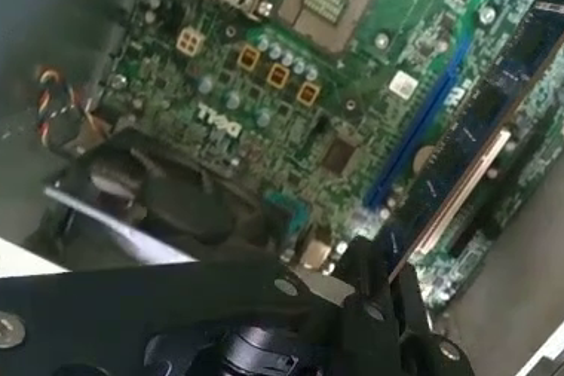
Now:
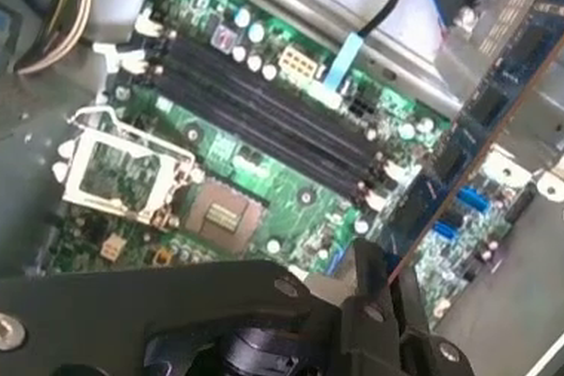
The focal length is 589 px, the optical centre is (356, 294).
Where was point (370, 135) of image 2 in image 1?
out of view
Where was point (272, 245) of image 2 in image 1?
[380, 41]
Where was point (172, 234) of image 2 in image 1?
[262, 26]
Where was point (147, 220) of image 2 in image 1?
[235, 1]
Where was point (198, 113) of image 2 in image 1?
out of view
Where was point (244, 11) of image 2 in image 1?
out of view
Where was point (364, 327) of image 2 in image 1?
on the gripper
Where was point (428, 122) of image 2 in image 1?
out of view
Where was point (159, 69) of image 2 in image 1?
out of view
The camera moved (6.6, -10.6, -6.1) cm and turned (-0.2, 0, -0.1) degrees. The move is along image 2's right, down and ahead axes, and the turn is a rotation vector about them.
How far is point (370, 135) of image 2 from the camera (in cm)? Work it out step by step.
Same point in image 1: out of view, so can't triangulate
Depth by eye ≈ 33.1 cm
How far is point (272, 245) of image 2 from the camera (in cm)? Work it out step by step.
Same point in image 1: (380, 41)
Lens distortion: small
Without the rotation = (380, 41) rotated by (0.2, 0, 0.1) degrees = (380, 39)
Shift in y = 39 - 245 = -206 px
Pixels from centre = 39 - 294 = -255 px
Depth = (focal length × move down - pixels from centre × move ahead) / shift = (589 × (-10.6) - (-255) × (-6.1)) / (-206) = (-6243.4 - 1555.5) / (-206) = -7798.9 / (-206) = 37.9 cm
